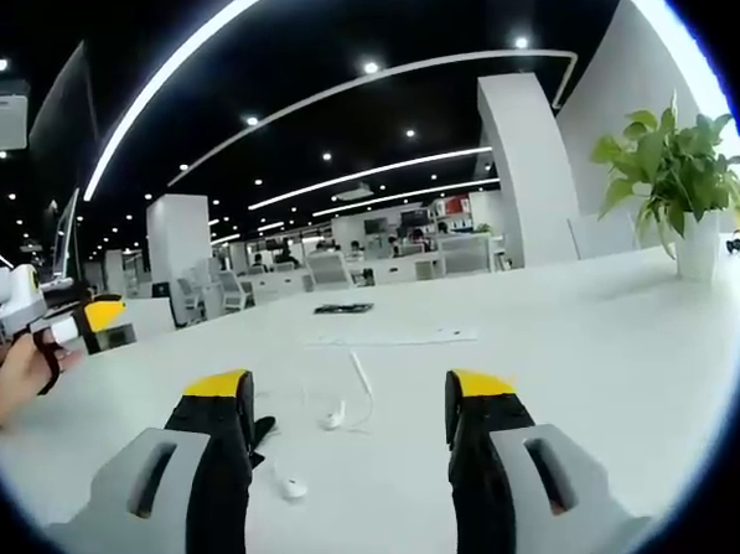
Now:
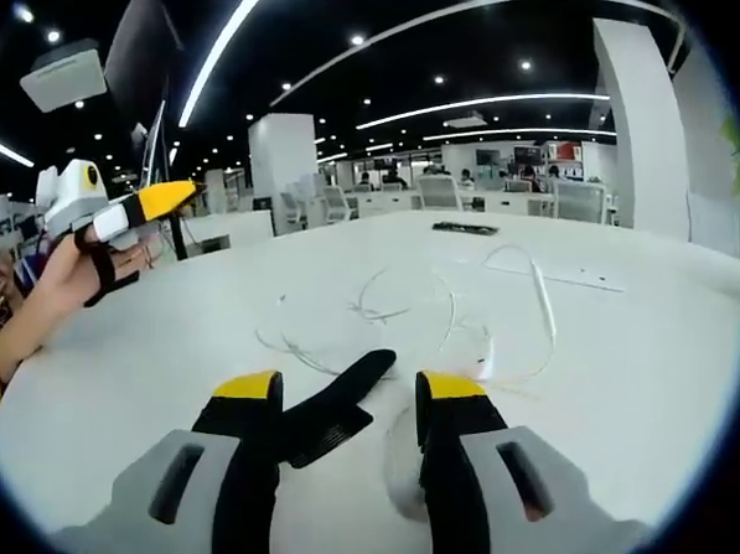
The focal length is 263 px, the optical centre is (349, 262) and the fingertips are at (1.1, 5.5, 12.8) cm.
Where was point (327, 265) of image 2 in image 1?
[224, 358]
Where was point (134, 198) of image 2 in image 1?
[80, 310]
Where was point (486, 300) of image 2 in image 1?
[347, 373]
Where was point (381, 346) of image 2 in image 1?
[266, 415]
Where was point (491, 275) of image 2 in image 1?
[358, 351]
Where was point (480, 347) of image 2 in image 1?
[331, 406]
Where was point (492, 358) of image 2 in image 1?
[343, 412]
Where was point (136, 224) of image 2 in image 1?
[80, 335]
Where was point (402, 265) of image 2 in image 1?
[284, 353]
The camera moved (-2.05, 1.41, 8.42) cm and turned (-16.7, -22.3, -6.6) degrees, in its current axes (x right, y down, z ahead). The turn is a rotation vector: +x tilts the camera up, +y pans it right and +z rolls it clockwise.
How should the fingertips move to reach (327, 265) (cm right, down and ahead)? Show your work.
Match in image 1: (224, 358)
Lens distortion: too large to triangulate
Estimated depth ≈ 37.7 cm
Right of the camera = (x - centre x) · depth / focal length = (327 - 349) · 37.7 / 263 = -3.2 cm
Down from the camera = (y - centre y) · depth / focal length = (265 - 262) · 37.7 / 263 = 0.4 cm
From the fingertips = (right, down, depth) - fingertips = (-3.2, 0.4, 37.7) - (1.1, 5.5, 12.8) = (-4.3, -5.1, 24.9) cm
Between the fingers? no
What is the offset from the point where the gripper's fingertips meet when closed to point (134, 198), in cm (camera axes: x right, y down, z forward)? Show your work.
Match in image 1: (80, 310)
Lens distortion: too large to triangulate
Estimated depth ≈ 14.6 cm
Right of the camera ≈ -16.3 cm
Down from the camera ≈ -4.8 cm
From the fingertips = (right, down, depth) - fingertips = (-16.3, -4.8, 14.6) - (1.1, 5.5, 12.8) = (-17.4, -10.3, 1.8) cm
Between the fingers? no
